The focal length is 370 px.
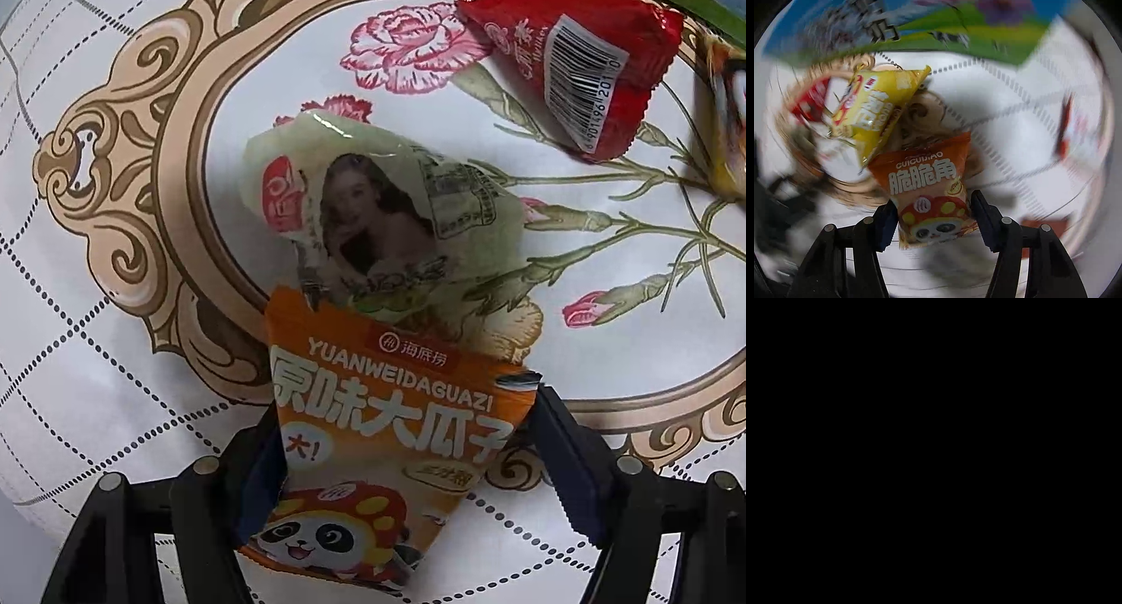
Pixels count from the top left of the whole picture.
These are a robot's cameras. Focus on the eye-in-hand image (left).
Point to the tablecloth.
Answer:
(56, 343)

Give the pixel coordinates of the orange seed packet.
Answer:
(379,444)

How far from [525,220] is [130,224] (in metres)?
0.14

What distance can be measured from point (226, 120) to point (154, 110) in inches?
1.43

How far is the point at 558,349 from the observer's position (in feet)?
0.32

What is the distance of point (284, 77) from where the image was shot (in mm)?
94

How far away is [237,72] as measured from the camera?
0.10m

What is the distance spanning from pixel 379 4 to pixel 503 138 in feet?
0.19

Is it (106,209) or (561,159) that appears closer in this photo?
(561,159)

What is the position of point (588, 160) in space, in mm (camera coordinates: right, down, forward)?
(60, -40, 85)

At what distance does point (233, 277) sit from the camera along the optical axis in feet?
0.37

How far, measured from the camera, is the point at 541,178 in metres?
0.09

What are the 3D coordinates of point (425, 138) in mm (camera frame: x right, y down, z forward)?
(13, -44, 92)

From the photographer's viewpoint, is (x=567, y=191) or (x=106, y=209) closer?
(x=567, y=191)

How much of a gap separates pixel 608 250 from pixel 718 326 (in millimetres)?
57

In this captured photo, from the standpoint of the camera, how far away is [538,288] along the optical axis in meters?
0.10

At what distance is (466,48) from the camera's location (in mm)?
85

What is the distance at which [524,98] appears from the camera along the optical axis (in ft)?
0.28
